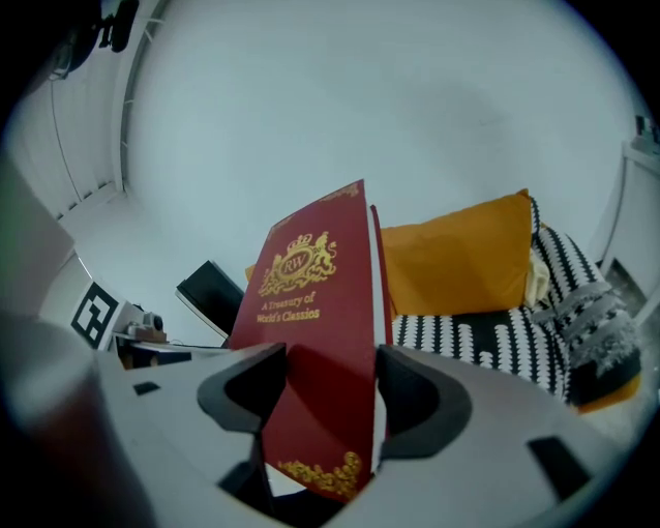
Find the real distance, not the image one, between the surface at (416, 207) and the surface at (368, 234).
approximately 491mm
Find the real distance, not the image one, between the surface at (372, 340) and the surface at (317, 311).
approximately 47mm
Find the real distance, not the image one, between the surface at (373, 170) and the surface at (286, 409).
approximately 599mm
Which is at less depth: the surface at (373, 170) or the surface at (372, 340)?
the surface at (372, 340)
How far does the surface at (317, 311) lie from the point of view of this shot?
approximately 119mm
